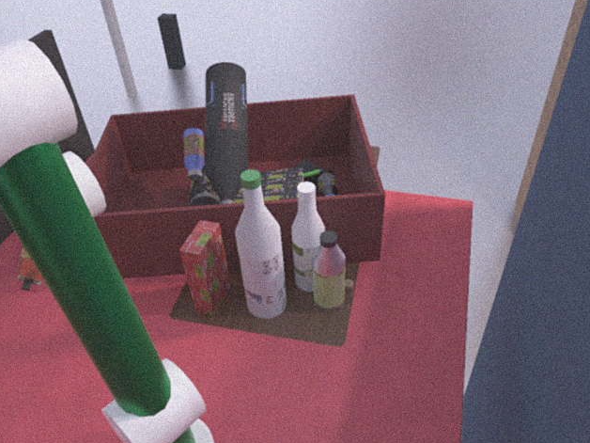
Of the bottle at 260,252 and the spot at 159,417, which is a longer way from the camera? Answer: bottle at 260,252
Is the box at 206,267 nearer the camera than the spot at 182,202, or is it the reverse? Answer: box at 206,267
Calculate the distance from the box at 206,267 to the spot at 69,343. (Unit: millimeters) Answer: 303
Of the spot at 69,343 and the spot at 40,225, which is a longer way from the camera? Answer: spot at 69,343
